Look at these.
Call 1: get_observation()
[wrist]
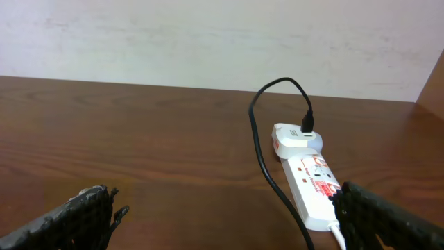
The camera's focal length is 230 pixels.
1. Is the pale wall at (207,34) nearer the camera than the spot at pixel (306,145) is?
no
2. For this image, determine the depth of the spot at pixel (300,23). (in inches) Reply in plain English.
Looking through the camera, the spot at pixel (300,23) is about 21.2 inches away.
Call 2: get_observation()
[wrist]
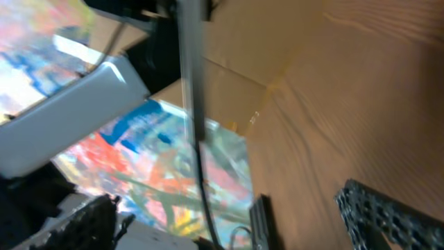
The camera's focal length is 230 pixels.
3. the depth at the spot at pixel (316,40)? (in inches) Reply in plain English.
In this image, the depth of the spot at pixel (316,40) is roughly 23.1 inches.
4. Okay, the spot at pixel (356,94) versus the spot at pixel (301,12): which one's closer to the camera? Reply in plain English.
Of the spot at pixel (356,94) and the spot at pixel (301,12), the camera is closer to the spot at pixel (356,94).
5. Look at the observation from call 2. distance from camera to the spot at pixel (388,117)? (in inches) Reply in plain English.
The spot at pixel (388,117) lies at roughly 12.1 inches from the camera.
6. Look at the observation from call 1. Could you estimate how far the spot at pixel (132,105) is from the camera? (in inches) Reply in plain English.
Measured from the camera, the spot at pixel (132,105) is 20.4 inches away.
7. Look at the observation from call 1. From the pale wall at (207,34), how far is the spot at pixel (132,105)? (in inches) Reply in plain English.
distance from the pale wall at (207,34) to the spot at pixel (132,105) is roughly 9.8 inches
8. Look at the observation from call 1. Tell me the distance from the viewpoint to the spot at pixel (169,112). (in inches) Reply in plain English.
The camera sees the spot at pixel (169,112) at a depth of 19.8 inches.
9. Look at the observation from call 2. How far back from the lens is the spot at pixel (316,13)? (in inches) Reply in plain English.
The spot at pixel (316,13) has a depth from the camera of 25.2 inches.
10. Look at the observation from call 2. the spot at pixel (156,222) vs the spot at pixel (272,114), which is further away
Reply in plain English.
As for the spot at pixel (156,222) and the spot at pixel (272,114), the farther away is the spot at pixel (156,222).
